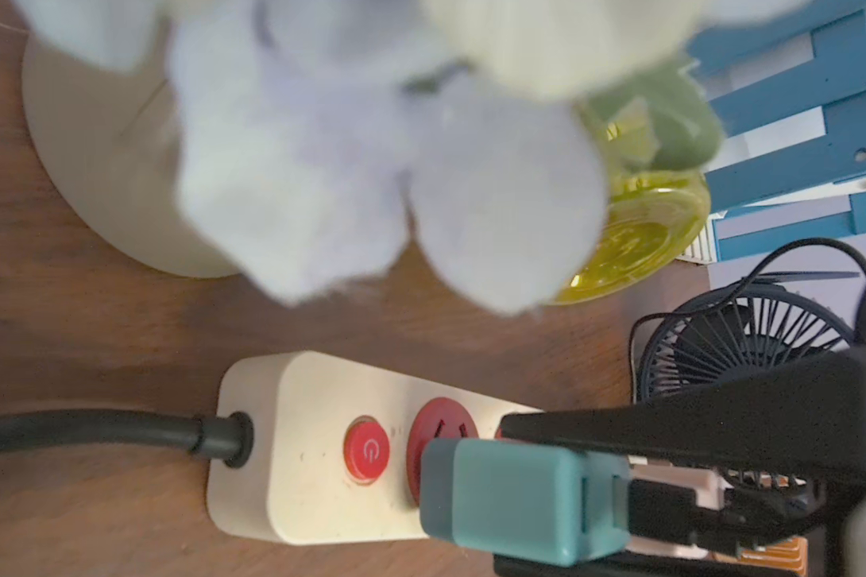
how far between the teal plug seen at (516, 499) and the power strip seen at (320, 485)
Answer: 5.3 centimetres.
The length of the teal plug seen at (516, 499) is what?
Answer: 5.6 centimetres.
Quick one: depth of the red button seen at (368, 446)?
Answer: 15.8 centimetres.
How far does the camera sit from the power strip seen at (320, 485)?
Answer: 14.8 centimetres.
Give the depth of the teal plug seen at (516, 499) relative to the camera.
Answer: 13.8 centimetres.
